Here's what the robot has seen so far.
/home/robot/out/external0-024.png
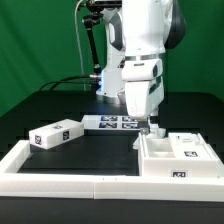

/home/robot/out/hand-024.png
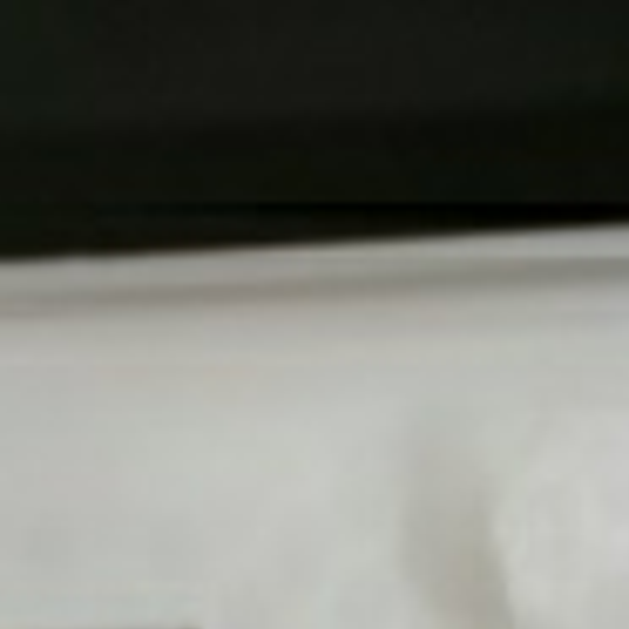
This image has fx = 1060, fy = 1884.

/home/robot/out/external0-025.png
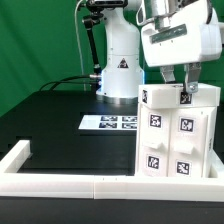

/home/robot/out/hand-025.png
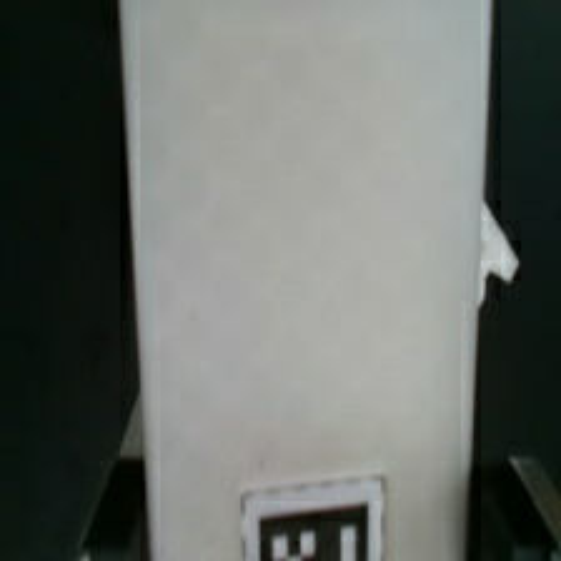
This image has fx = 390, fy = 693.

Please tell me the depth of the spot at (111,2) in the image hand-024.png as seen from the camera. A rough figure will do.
I'd estimate 4 inches.
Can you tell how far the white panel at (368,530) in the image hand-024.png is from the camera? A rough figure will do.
Looks like 4 inches.
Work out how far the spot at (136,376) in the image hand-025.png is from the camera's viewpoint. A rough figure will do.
About 9 inches from the camera.
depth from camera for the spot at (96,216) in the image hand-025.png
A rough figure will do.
Close to 8 inches.
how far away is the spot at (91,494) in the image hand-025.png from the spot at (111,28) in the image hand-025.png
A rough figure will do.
Somewhere around 6 inches.
